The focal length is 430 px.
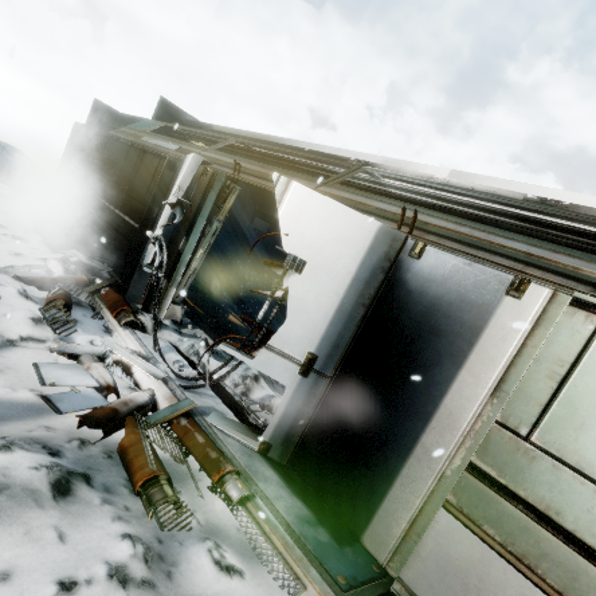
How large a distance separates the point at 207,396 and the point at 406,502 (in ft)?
8.88

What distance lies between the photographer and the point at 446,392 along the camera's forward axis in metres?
3.68

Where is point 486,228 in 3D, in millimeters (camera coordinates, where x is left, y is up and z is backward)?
(-1845, 662, -4411)

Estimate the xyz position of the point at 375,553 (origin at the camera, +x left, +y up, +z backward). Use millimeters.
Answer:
(-680, -2276, -3684)

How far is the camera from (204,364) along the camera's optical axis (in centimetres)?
622

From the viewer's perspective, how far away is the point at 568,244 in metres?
7.75

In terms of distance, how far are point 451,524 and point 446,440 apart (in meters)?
0.64

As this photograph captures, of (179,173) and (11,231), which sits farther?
(11,231)

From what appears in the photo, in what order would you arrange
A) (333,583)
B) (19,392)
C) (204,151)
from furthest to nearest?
(204,151)
(19,392)
(333,583)

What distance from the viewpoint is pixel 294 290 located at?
440cm

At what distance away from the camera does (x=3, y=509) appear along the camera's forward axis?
7.59ft

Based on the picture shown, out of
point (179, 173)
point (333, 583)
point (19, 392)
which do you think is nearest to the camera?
point (333, 583)

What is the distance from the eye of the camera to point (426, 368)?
3861mm

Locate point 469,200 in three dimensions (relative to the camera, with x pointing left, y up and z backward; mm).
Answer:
(-2117, 1189, -5599)

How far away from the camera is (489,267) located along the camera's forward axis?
148 inches

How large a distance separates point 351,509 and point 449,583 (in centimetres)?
105

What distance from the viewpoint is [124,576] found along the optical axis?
236 centimetres

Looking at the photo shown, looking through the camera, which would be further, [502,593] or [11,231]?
[11,231]

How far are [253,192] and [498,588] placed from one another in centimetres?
1634

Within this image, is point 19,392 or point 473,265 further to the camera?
point 19,392

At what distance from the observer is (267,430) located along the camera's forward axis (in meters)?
4.49

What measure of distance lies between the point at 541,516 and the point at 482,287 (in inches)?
69.7

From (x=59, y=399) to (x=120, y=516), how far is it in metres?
1.49
